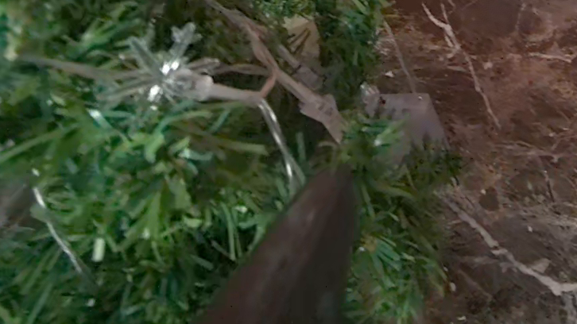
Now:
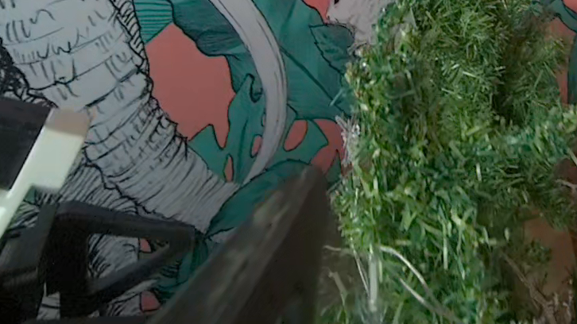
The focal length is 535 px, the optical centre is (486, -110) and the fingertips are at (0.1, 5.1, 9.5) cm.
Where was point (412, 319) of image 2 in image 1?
[9, 85]
